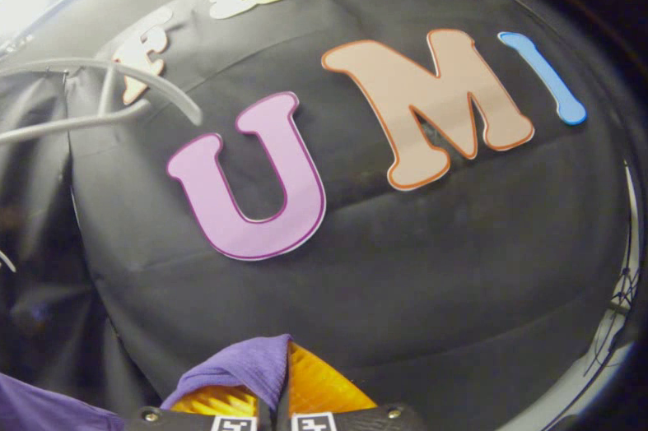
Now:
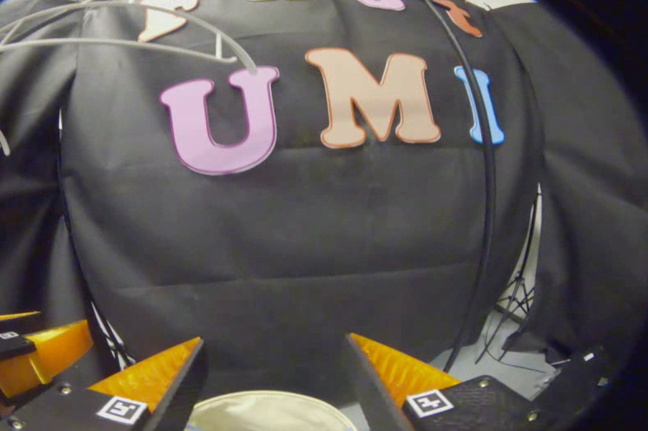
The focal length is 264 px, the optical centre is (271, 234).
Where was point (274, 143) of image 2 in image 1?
[325, 202]
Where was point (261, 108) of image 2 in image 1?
[292, 156]
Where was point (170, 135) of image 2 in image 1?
[192, 217]
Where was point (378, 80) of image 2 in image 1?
[431, 70]
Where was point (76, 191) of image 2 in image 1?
[111, 295]
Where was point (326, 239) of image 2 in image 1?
[427, 316]
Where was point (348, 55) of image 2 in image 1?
[377, 46]
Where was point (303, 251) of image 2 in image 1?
[399, 336]
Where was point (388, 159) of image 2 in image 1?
[481, 181]
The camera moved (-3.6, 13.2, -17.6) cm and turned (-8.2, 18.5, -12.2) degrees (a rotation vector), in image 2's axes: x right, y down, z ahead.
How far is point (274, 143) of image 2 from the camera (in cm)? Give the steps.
Same point in image 1: (325, 202)
Lens distortion: too large to triangulate
Estimated depth ~ 60.5 cm
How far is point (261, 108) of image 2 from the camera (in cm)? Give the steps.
Same point in image 1: (292, 156)
Lens distortion: too large to triangulate
Estimated depth ~ 57.9 cm
